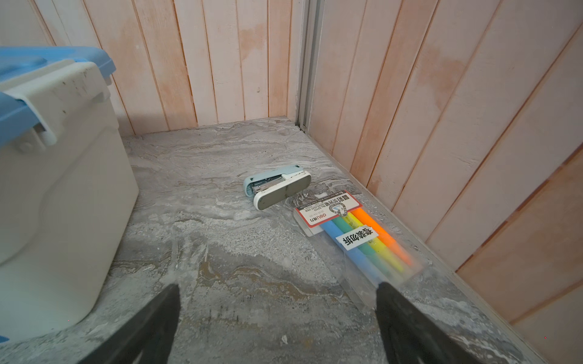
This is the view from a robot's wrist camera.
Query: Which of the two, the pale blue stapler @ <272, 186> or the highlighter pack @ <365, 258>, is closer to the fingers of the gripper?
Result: The highlighter pack.
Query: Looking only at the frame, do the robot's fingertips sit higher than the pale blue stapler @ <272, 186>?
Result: No.
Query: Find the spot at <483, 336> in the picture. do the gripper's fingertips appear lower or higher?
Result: Higher.
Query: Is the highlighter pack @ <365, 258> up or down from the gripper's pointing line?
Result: Down.
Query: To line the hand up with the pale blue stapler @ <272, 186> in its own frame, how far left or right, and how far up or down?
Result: Left by 0.5 cm; down by 6.0 cm.
